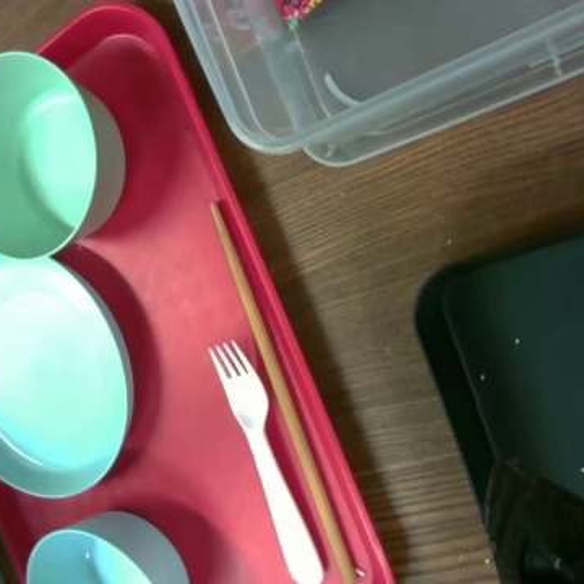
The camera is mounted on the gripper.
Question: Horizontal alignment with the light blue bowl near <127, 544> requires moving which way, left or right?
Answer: left

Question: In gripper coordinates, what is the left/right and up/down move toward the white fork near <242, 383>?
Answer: right: 0.5cm, down: 10.9cm

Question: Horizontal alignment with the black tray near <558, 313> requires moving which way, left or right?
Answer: right

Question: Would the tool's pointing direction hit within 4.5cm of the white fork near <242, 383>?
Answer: nope

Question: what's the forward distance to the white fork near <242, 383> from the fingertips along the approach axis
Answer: 19.0cm

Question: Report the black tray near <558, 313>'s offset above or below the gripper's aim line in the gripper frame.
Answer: down: 4.0cm

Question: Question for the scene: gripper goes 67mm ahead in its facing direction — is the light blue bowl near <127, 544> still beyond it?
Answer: yep

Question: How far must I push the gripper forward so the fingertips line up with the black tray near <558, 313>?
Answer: 14.7cm

